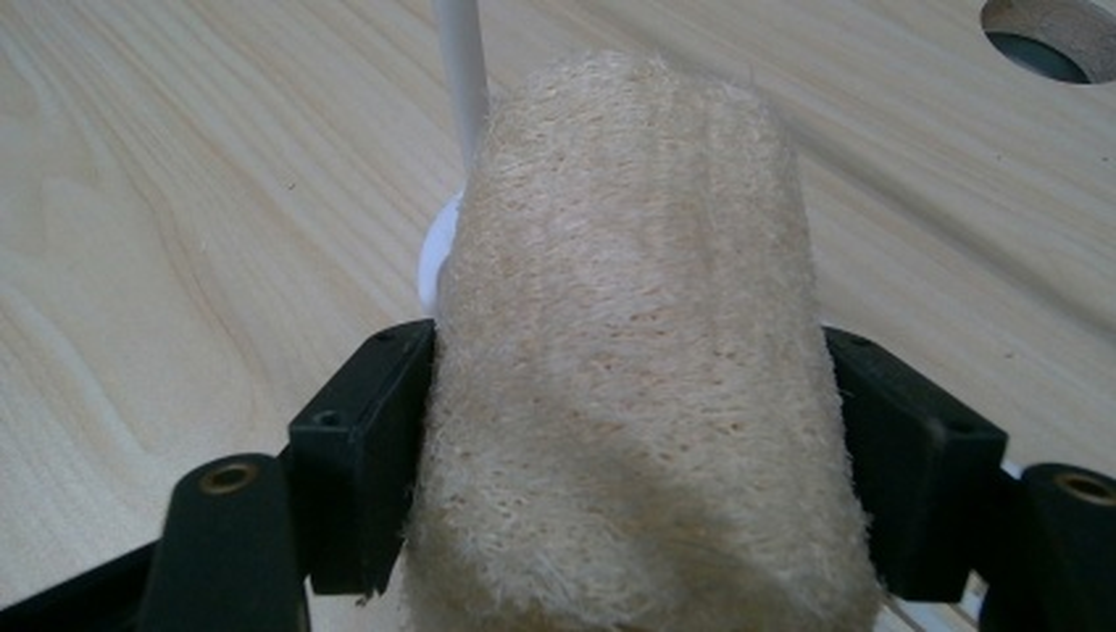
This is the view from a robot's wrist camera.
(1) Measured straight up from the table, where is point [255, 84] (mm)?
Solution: about 0mm
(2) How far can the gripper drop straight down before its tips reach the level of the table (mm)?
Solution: about 28mm
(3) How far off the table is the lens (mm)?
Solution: about 131mm
